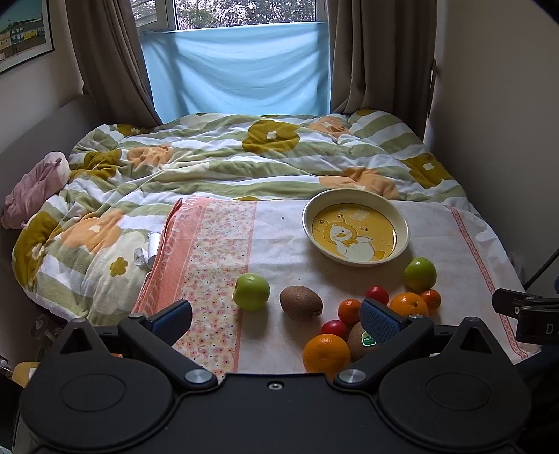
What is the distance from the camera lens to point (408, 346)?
0.243 feet

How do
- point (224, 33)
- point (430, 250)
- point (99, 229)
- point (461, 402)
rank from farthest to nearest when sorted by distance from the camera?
point (224, 33), point (99, 229), point (430, 250), point (461, 402)

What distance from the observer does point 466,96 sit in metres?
0.860

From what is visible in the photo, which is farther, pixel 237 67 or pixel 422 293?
pixel 237 67

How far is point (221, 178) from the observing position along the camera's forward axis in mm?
958

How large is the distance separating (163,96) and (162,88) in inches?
2.37

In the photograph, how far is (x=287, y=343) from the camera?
0.340 m

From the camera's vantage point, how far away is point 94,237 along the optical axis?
29.13 inches

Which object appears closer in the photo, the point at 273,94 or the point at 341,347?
the point at 341,347

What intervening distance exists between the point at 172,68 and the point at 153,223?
1.177 m

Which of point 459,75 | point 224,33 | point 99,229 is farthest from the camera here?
point 224,33

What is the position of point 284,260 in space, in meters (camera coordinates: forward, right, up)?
(0.441, 0.016, -0.029)

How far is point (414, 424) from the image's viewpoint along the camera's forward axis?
0.132 feet

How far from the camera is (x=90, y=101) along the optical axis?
1164 mm

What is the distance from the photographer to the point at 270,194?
0.863 metres

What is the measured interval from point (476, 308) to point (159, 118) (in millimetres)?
1816

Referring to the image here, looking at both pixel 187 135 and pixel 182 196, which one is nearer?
pixel 182 196

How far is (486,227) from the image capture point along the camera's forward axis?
44.1 centimetres

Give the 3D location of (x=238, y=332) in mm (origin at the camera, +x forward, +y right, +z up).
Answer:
(354, -53, -127)

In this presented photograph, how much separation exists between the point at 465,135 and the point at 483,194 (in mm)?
316

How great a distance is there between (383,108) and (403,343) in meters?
1.489

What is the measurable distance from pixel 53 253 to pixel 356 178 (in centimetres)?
110.9

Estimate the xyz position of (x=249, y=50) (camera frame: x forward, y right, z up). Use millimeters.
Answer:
(1249, -158, 1158)
